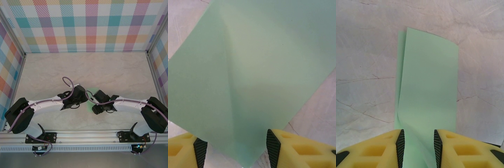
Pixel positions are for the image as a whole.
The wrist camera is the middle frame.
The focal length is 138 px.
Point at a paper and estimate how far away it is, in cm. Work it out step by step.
Position in the image: (260, 66)
Edge pixels: (201, 18), (306, 100)
Apparent size = sqrt((306 - 201)**2 + (100 - 18)**2) = 133 px
Actual size ~ 9.5 cm
Distance from the camera = focal length * actual size / apparent size = 138 * 9.5 / 133 = 9.9 cm
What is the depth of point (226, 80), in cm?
9.8
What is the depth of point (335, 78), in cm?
9.3
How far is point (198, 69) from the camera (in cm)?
9.8
